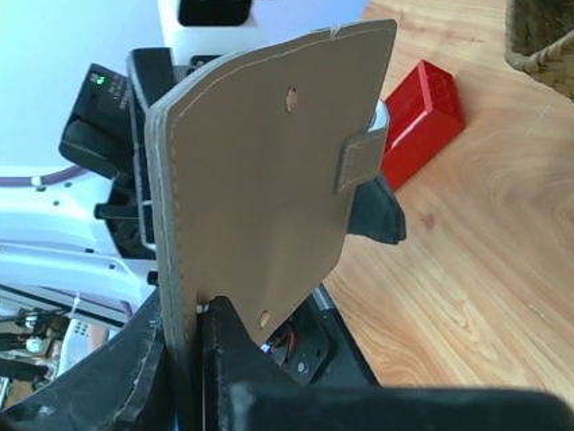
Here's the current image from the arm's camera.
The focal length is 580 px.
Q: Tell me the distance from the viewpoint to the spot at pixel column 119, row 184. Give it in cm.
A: around 41.0 centimeters
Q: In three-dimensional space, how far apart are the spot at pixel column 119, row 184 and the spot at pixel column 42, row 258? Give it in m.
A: around 0.149 meters
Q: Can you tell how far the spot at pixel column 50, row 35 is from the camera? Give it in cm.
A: around 70.3 centimeters
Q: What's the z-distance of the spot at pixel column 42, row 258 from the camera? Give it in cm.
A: around 50.2 centimeters
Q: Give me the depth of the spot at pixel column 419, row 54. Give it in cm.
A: around 56.8 centimeters
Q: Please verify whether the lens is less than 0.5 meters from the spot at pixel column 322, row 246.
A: yes
